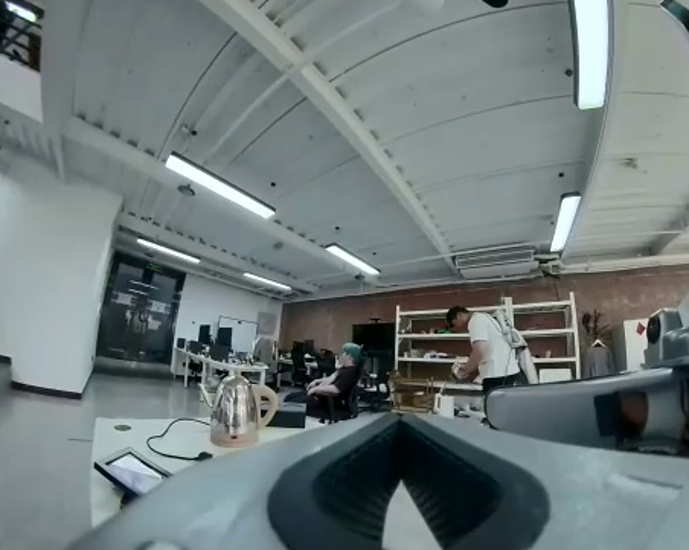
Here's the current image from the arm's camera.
Q: How distant is the kettle seen at (235, 413) from point (189, 276)? Use m.
A: 5.50 m.
Q: What is the direct line distance between point (532, 278) and point (451, 182)? Use m.
A: 2.69 m.
Q: How far into the scene is the kettle seen at (235, 413), counting from the camera? Use m.
A: 0.62 m.
